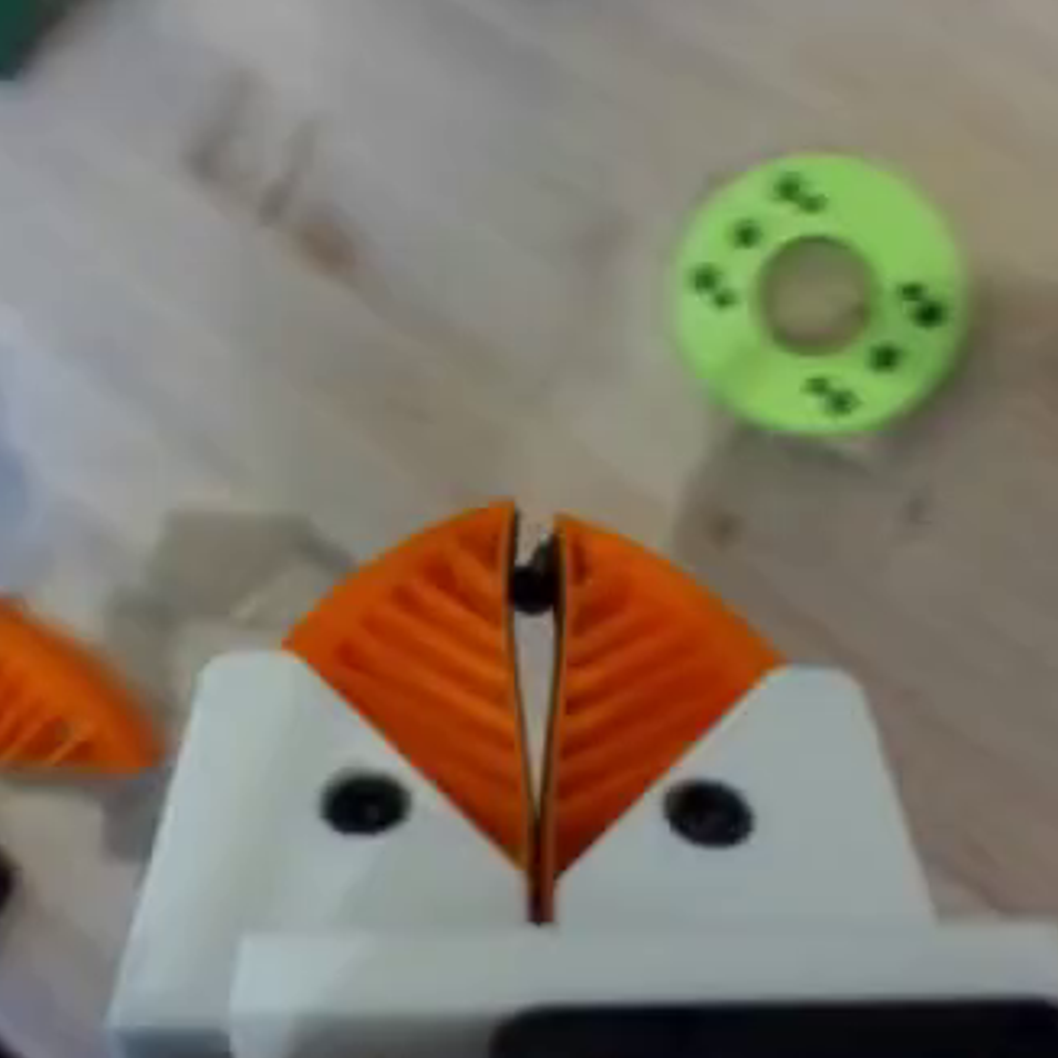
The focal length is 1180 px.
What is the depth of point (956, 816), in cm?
39.6
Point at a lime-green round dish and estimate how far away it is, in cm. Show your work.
Position in the image: (846, 386)
Endpoints: (674, 296), (965, 296)
Apparent size = 965 − 674 = 291 px
True size ≈ 8.8 cm
Depth = focal length × true size ÷ apparent size = 1180 × 8.8 ÷ 291 = 35.7 cm
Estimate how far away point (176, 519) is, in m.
0.455
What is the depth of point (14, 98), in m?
0.452
